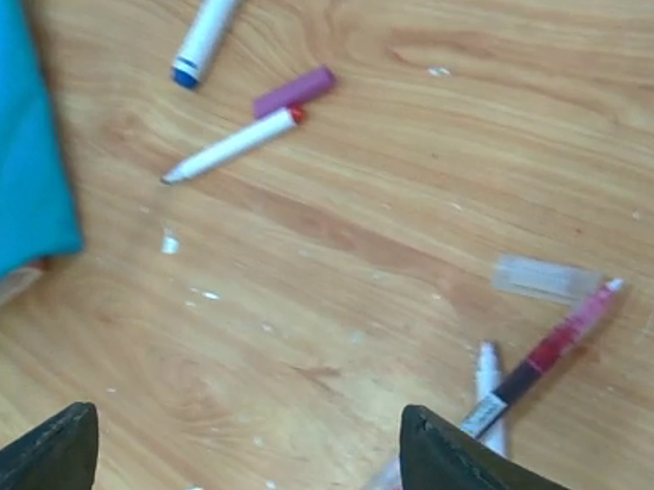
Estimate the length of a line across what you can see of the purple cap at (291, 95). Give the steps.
Actual size ≈ 4.3 cm
Opposite edges: (254, 114), (332, 75)
Size in the image = √((332 − 254)² + (114 − 75)²) = 87 px
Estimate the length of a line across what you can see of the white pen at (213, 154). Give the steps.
Actual size ≈ 8.6 cm
Opposite edges: (162, 181), (303, 110)
Size in the image = √((303 − 162)² + (181 − 110)²) = 158 px
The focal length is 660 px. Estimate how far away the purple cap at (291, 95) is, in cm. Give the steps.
Depth = focal length × actual size ÷ size in the image = 660 × 4.3 ÷ 87 = 32.6 cm
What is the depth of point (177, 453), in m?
0.337
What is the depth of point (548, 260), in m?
0.266
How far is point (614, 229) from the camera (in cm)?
25.6
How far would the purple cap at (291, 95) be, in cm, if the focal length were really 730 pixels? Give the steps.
Depth = focal length × actual size ÷ size in the image = 730 × 4.3 ÷ 87 = 36.1 cm
